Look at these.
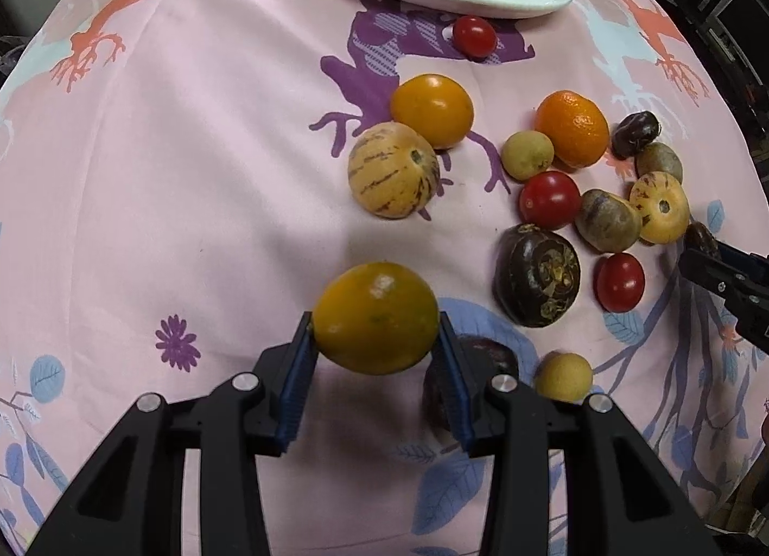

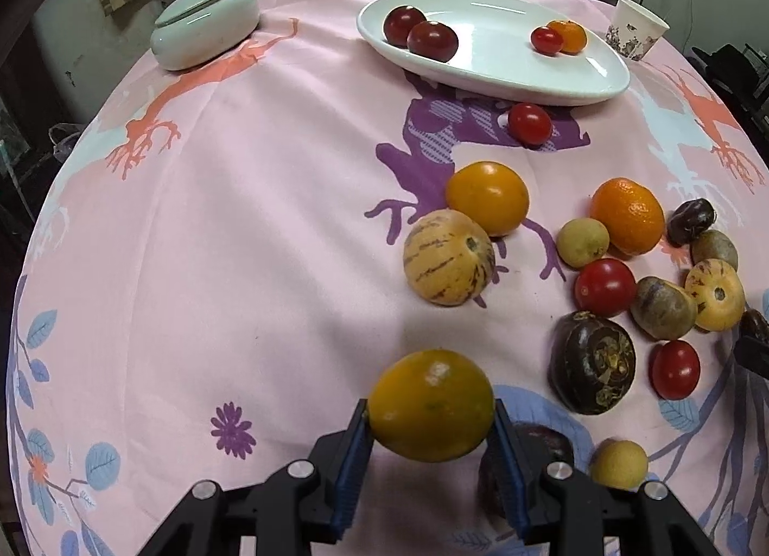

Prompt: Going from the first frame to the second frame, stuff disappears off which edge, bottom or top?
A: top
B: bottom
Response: B

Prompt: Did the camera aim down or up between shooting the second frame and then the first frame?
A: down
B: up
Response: A

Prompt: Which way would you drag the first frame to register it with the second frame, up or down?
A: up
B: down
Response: B

